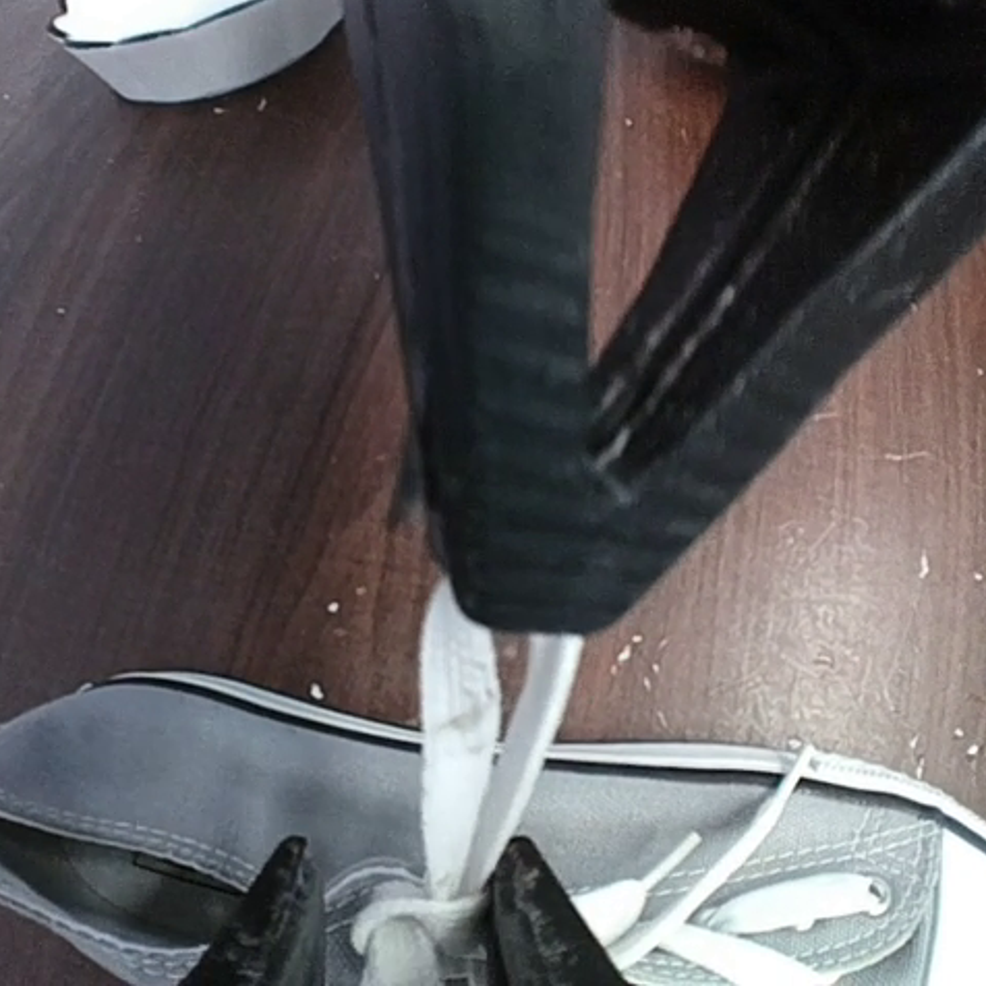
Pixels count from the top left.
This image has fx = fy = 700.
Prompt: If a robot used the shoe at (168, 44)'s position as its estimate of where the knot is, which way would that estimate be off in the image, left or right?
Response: Left

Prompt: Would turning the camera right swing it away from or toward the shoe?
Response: Away from

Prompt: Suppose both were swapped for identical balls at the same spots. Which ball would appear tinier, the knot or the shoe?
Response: The shoe

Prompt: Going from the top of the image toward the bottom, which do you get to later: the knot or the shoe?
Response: The knot

